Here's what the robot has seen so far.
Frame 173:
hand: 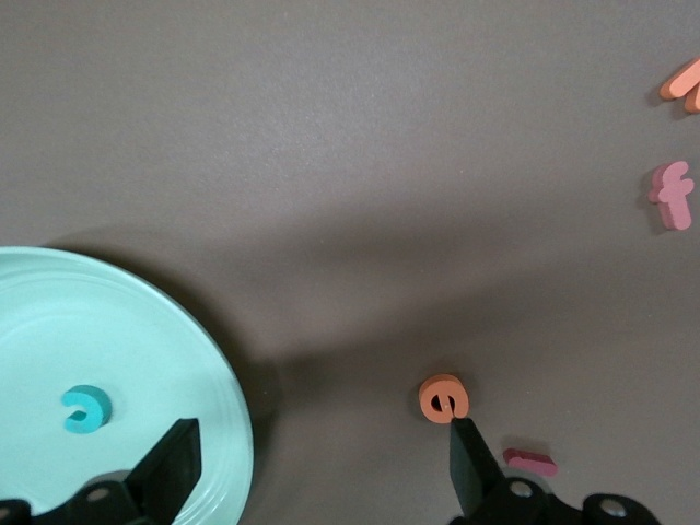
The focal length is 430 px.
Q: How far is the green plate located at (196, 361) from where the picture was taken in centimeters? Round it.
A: approx. 22 cm
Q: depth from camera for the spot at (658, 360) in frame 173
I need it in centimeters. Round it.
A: approx. 23 cm
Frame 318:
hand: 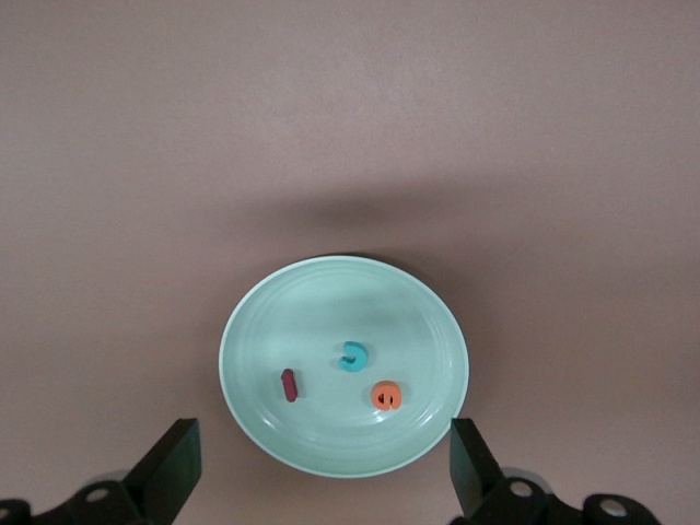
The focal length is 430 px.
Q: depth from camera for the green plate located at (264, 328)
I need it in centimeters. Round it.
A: approx. 35 cm
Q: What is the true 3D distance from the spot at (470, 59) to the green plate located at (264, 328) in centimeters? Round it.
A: approx. 25 cm
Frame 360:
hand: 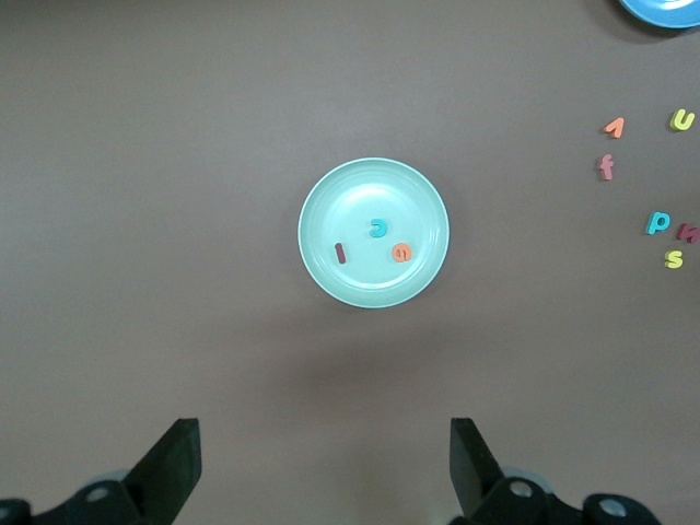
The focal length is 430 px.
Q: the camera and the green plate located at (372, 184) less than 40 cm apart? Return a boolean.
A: false
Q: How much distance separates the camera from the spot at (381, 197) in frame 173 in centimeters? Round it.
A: approx. 21 cm
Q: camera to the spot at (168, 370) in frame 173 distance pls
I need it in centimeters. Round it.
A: approx. 22 cm
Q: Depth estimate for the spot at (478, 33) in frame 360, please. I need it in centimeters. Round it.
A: approx. 54 cm
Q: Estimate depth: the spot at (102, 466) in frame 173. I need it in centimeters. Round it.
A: approx. 23 cm
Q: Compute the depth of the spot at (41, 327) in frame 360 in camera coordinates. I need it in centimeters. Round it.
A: approx. 59 cm
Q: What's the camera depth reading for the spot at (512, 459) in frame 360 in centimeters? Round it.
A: approx. 63 cm
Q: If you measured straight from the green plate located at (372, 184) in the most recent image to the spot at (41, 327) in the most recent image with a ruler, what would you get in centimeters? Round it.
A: approx. 51 cm
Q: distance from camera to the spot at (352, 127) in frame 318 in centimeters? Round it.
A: approx. 31 cm
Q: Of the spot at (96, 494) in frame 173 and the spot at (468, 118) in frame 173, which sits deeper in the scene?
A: the spot at (468, 118) in frame 173
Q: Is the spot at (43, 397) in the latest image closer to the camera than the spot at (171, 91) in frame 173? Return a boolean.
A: false
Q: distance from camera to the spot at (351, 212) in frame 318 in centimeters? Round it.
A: approx. 32 cm
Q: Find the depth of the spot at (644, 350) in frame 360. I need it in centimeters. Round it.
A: approx. 61 cm
